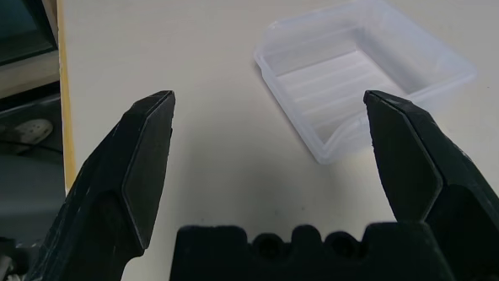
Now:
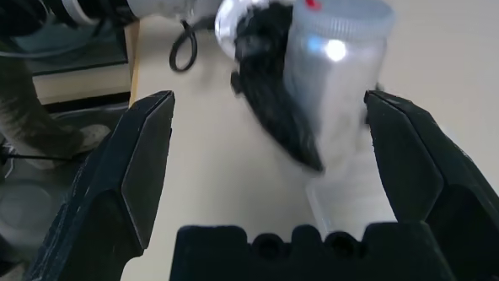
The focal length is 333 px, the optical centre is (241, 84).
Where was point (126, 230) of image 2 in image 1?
on the gripper
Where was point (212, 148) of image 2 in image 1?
[154, 49]
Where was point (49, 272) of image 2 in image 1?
on the gripper
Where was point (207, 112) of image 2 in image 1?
[143, 23]
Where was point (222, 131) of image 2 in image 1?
[162, 34]
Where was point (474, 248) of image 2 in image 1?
on the gripper
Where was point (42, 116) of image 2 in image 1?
out of view
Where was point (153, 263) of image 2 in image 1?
hidden
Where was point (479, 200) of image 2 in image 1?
on the gripper
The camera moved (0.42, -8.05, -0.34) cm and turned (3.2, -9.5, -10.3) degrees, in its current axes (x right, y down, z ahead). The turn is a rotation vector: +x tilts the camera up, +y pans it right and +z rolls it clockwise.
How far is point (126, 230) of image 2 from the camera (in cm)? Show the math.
In image 1: it moves with the camera, so can't triangulate
Depth ≈ 8.2 cm
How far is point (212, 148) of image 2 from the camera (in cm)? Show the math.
In image 1: (154, 49)
Lens distortion: small
Without the rotation = (154, 49) rotated by (-3.2, 9.5, 10.3) degrees = (217, 59)
Shift in y = 59 − 148 = -89 px
Pixels from centre = 59 − 84 = -25 px
Depth = (focal length × move down − pixels from centre × move ahead) ÷ shift = (333 × (-8.05) − (-25) × (-0.34)) ÷ (-89) = (-2680.65 − 8.5) ÷ (-89) = -2689.15 ÷ (-89) = 30.2 cm
